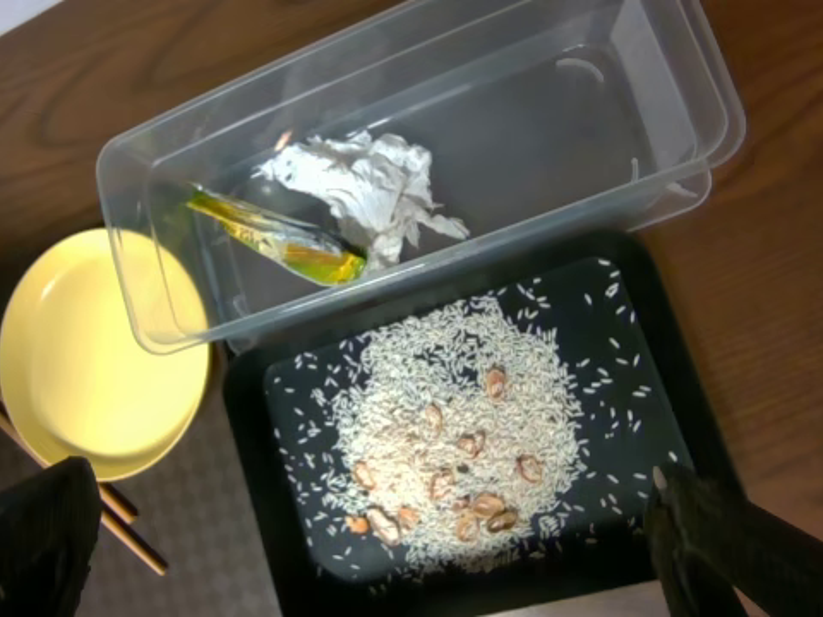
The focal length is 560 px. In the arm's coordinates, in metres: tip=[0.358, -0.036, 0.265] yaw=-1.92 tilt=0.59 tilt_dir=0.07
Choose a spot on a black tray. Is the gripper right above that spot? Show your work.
Black tray: pixel (679, 427)
Going straight down, the gripper lands at: (478, 403)
Gap right in the picture ≈ 0.116 m
Gap up in the picture ≈ -0.012 m
Picture right, in the arm's axes = (cos(yaw), sin(yaw)) = (cos(-1.92), sin(-1.92)) = (-0.342, -0.940)
Picture up, in the arm's axes = (-sin(yaw), cos(yaw)) = (0.940, -0.342)
Move = gap right × picture right + gap up × picture up = 0.116 × (-0.342, -0.940) + (-0.012) × (0.940, -0.342) = (-0.051, -0.105) m
New position = tip + move = (0.358, -0.036) + (-0.051, -0.105) = (0.307, -0.141) m
Distance to move = √((-0.051)² + (-0.105)²) = 0.117 m
Lined up (within 0.02 m)? 0.117 ≥ 0.02, so no
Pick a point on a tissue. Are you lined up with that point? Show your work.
Tissue: pixel (362, 185)
Going straight down, the gripper lands at: (478, 403)
Gap right in the picture ≈ -0.069 m
Gap up in the picture ≈ 0.139 m
Picture right, in the arm's axes = (cos(yaw), sin(yaw)) = (cos(-1.92), sin(-1.92)) = (-0.342, -0.940)
Picture up, in the arm's axes = (-sin(yaw), cos(yaw)) = (0.940, -0.342)
Move = gap right × picture right + gap up × picture up = -0.069 × (-0.342, -0.940) + 0.139 × (0.940, -0.342) = (0.154, 0.017) m
New position = tip + move = (0.358, -0.036) + (0.154, 0.017) = (0.512, -0.019) m
Distance to move = √(0.154² + 0.017²) = 0.155 m
Lined up (within 0.02 m)? 0.155 ≥ 0.02, so no
